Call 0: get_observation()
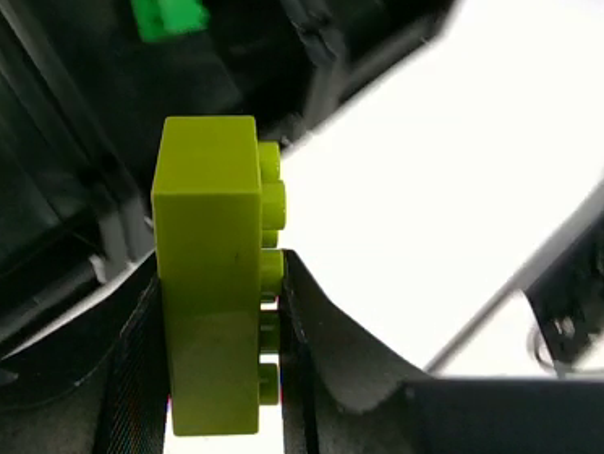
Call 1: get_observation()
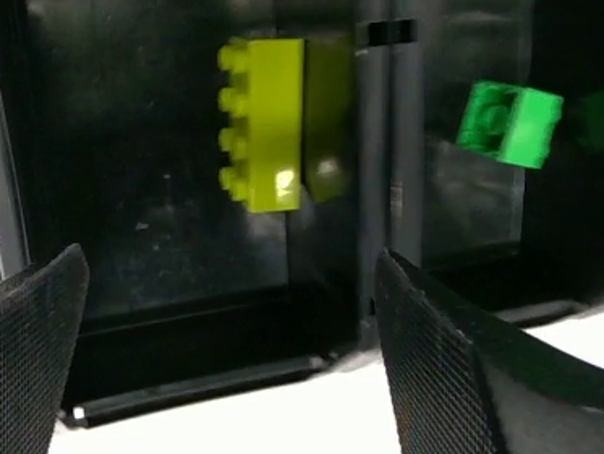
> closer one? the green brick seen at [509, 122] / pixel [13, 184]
Pixel [13, 184].
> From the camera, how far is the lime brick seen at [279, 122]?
22.1cm.
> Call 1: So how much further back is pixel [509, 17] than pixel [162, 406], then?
4.7cm.
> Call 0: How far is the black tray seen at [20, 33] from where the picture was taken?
21.4cm.
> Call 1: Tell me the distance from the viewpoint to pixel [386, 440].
33.8cm.
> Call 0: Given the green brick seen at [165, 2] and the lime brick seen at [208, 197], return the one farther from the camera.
The green brick.
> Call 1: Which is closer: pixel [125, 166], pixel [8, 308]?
Pixel [8, 308].
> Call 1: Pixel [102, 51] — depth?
23.1cm.
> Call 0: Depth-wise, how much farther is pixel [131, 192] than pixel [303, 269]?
11.4cm.
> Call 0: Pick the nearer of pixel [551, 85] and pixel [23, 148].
Pixel [23, 148].
